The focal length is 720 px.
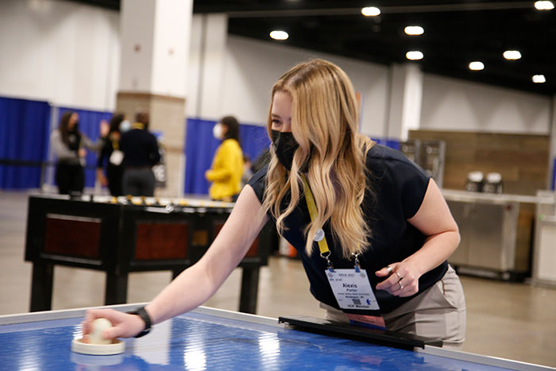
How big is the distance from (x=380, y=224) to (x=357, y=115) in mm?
276

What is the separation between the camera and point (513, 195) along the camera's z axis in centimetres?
959

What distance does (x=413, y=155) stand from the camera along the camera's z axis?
33.9ft

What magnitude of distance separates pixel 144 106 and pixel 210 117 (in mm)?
8440

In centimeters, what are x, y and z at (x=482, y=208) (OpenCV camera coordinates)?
(254, 29, 896)

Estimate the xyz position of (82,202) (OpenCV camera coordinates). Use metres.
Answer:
(-1.21, 0.11, 4.47)

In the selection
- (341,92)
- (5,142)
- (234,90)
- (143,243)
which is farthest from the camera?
(234,90)

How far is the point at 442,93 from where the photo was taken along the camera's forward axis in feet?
74.4

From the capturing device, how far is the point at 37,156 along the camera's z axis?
16375 millimetres

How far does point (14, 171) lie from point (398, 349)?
51.0 feet

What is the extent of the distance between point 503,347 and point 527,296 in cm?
289

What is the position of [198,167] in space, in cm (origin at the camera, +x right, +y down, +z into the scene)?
(-198, -45, 1786)

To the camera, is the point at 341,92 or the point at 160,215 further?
the point at 160,215

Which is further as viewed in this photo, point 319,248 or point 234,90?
point 234,90

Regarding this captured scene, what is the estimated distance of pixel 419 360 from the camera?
1.57 m

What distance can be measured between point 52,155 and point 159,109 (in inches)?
295

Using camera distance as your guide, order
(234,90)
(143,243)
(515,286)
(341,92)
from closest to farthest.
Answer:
1. (341,92)
2. (143,243)
3. (515,286)
4. (234,90)

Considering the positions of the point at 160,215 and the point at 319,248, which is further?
the point at 160,215

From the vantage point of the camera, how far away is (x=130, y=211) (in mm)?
4418

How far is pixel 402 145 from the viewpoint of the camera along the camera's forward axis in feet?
34.5

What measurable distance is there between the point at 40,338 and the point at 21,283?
476 centimetres

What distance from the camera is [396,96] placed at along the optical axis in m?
21.1

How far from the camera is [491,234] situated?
8.88 m
